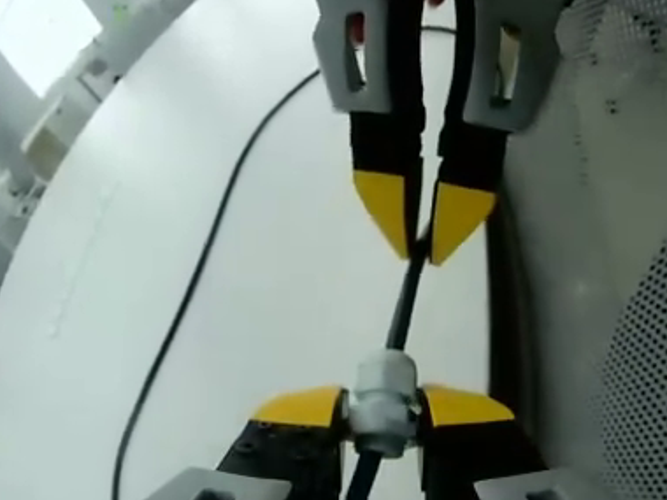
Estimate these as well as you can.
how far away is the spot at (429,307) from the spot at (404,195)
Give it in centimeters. Measured in 3D, the distance from the spot at (404,195) to the spot at (429,307) is 12.0 cm.
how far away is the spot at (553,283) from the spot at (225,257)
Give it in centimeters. Measured in 3D, the distance from the spot at (225,257) to the spot at (553,283) is 27.0 cm.
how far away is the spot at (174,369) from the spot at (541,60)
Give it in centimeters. Measured in 3D, the distance from the spot at (541,60) to the spot at (174,369) is 33.1 cm.
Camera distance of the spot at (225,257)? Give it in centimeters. The spot at (225,257) has a depth from the camera of 33.4 cm.
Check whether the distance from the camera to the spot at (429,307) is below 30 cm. yes
